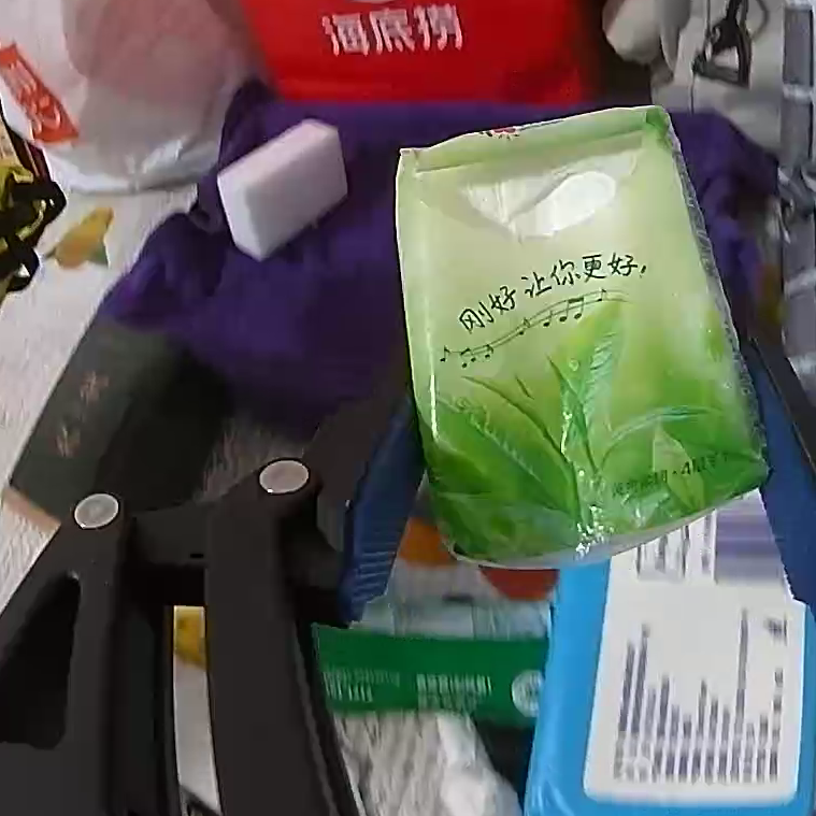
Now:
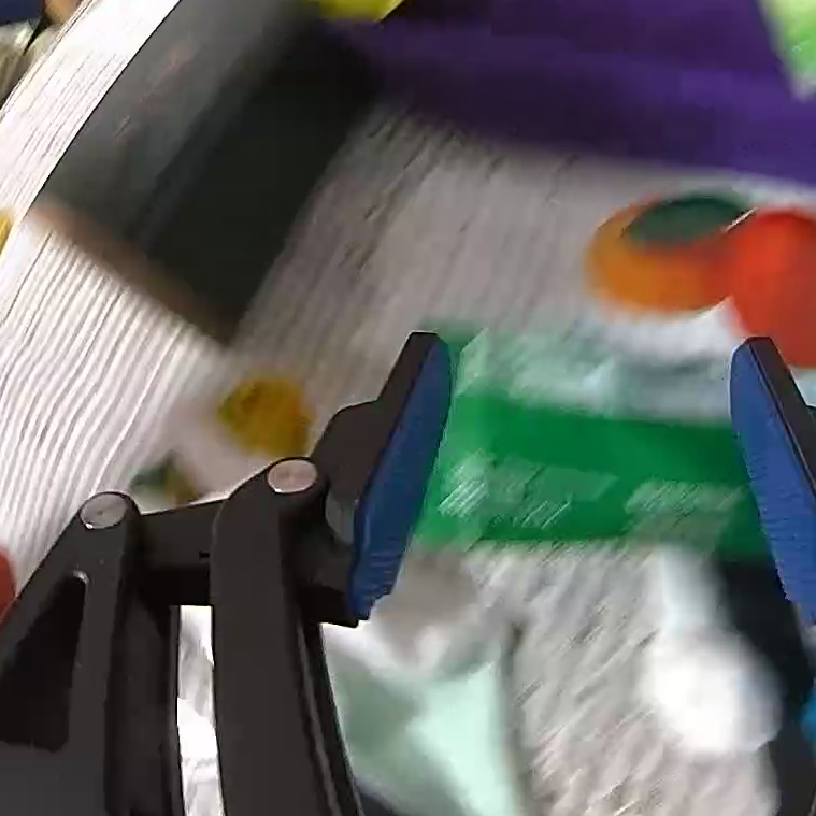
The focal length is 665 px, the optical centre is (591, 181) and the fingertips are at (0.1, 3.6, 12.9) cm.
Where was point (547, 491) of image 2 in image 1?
[362, 682]
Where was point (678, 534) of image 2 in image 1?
[449, 706]
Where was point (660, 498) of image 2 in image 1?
[436, 684]
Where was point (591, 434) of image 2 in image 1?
[389, 647]
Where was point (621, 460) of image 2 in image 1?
[408, 662]
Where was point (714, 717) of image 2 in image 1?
[482, 815]
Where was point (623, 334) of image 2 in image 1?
[413, 578]
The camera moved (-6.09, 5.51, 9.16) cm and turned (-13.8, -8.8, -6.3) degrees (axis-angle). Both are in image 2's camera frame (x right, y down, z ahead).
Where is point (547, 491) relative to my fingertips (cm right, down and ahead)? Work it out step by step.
In image 1: (362, 682)
Lens distortion: too large to triangulate
Estimated depth ≈ 14.0 cm
Right of the camera ≈ -1.0 cm
Down from the camera ≈ 7.1 cm
From the fingertips = (right, down, depth) − fingertips = (-1.0, 7.1, 14.0) − (0.1, 3.6, 12.9) = (-1.1, 3.5, 1.1) cm
If I closed now, would that point be between the fingertips? no
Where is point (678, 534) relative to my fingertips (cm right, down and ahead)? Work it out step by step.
In image 1: (449, 706)
Lens distortion: too large to triangulate
Estimated depth ≈ 14.2 cm
Right of the camera ≈ 2.1 cm
Down from the camera ≈ 8.5 cm
From the fingertips = (right, down, depth) − fingertips = (2.1, 8.5, 14.2) − (0.1, 3.6, 12.9) = (2.0, 4.9, 1.3) cm
If I closed now, would that point be between the fingertips? no
